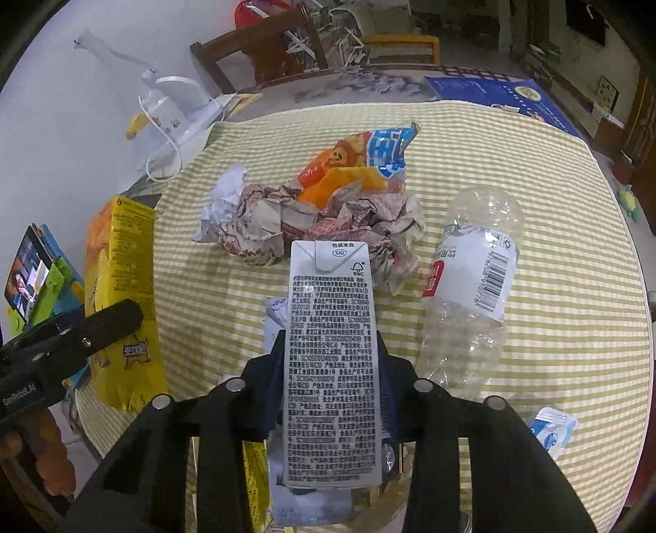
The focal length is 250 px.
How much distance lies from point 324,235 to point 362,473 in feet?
0.42

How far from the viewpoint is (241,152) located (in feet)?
1.07

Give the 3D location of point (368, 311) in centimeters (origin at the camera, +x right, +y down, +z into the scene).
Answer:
(1.6, 1.4, 10.1)

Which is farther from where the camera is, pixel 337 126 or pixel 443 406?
pixel 337 126

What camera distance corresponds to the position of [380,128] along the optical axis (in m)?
0.28

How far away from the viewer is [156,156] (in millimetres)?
326

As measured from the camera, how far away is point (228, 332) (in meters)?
0.21

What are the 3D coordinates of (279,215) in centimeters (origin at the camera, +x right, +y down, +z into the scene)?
(-3.8, -4.7, 18.9)

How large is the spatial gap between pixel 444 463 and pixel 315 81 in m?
0.59

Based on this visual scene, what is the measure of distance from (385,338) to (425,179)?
16.1 centimetres

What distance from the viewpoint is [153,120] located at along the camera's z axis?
0.29m

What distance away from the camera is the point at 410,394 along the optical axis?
0.244ft

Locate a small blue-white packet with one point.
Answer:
(550, 431)

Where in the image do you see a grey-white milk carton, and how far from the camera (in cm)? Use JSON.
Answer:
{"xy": [330, 349], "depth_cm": 9.3}

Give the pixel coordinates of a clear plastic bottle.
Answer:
(472, 267)

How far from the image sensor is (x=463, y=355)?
12.6 cm

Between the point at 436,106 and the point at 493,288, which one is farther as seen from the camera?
the point at 436,106

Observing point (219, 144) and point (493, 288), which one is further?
point (219, 144)

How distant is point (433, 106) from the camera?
27.8cm

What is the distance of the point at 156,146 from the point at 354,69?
455 millimetres
